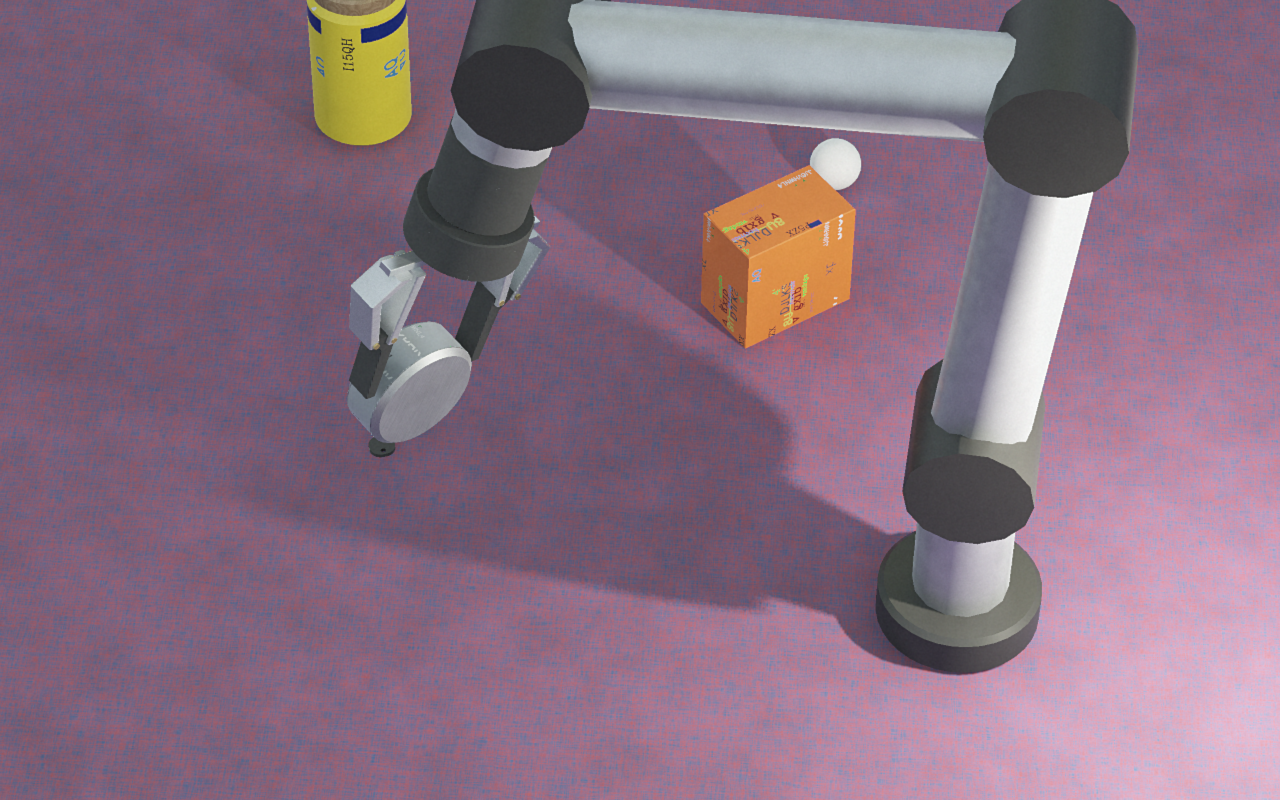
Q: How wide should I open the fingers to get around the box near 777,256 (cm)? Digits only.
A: 13
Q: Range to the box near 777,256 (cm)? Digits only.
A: 276
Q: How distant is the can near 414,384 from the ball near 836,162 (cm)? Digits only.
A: 52
